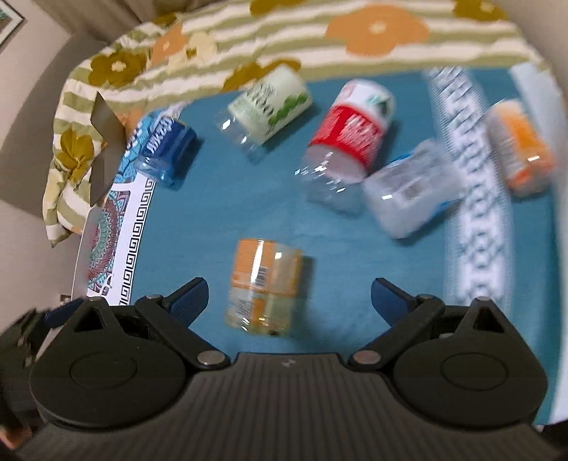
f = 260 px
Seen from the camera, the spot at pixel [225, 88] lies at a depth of 68.2 cm.
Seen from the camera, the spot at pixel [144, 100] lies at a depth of 84.2 cm.
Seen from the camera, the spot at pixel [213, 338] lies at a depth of 26.4 cm.
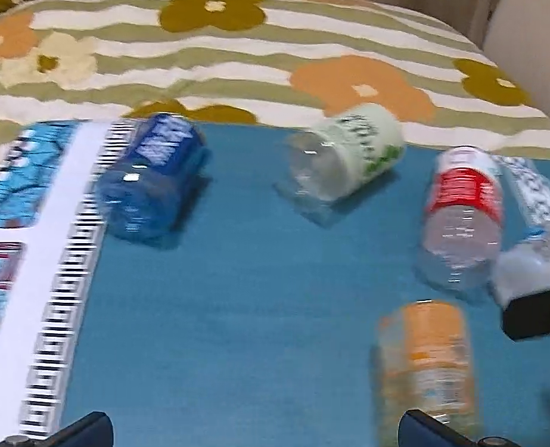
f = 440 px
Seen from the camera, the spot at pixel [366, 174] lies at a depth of 35.5 cm.
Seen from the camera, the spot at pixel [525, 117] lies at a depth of 85.7 cm.
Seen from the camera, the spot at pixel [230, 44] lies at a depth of 92.4 cm.
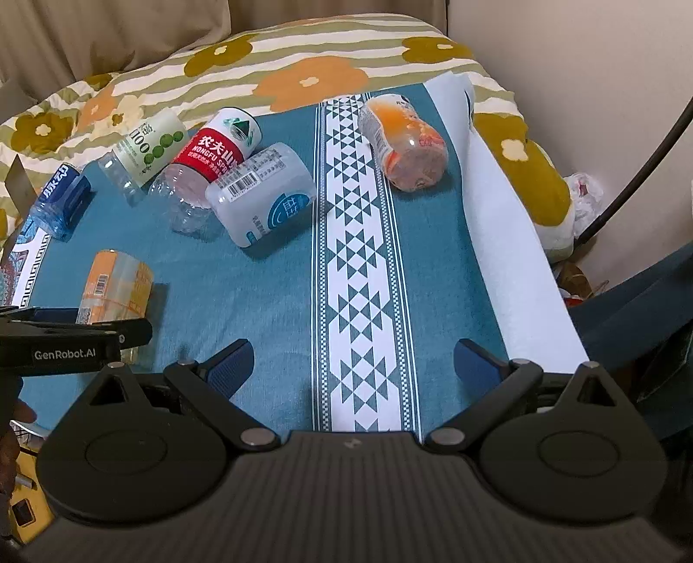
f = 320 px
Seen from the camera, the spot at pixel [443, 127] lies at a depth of 32.3 cm.
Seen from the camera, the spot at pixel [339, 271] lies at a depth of 24.7 cm.
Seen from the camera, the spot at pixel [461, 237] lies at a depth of 25.2 cm.
